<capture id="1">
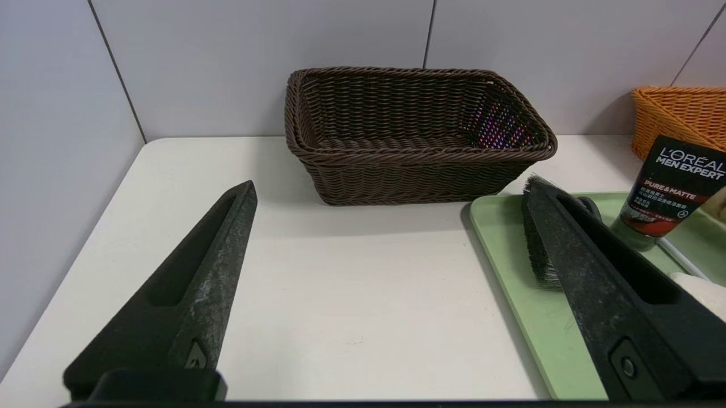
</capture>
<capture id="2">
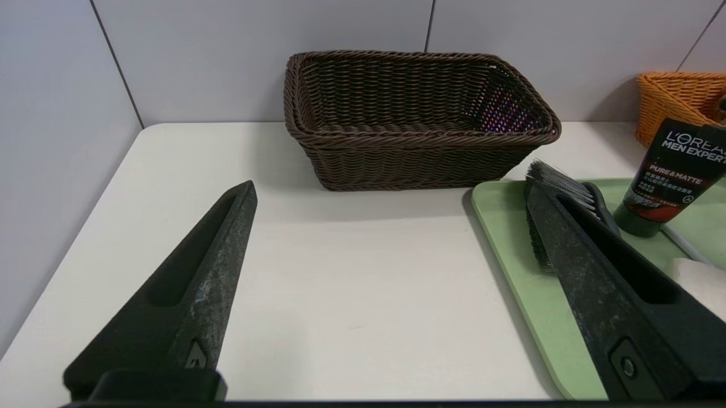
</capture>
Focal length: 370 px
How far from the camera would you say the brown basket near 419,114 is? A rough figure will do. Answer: approx. 0.54 m
